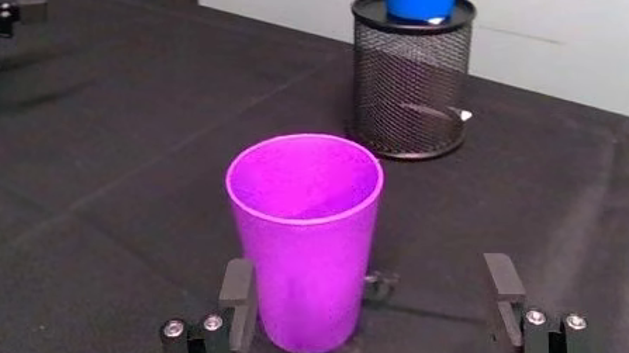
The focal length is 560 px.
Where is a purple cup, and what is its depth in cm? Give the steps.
Location: (306, 190)
Endpoints: (292, 135), (347, 339)
Size in pixels = sqrt((347 - 292)^2 + (339 - 135)^2) = 211 px
True size ≈ 9.6 cm
Distance = focal length * true size / size in pixels = 560 * 9.6 / 211 = 25.5 cm
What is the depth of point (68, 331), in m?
0.255
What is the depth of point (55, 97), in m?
0.473
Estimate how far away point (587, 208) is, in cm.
33.8
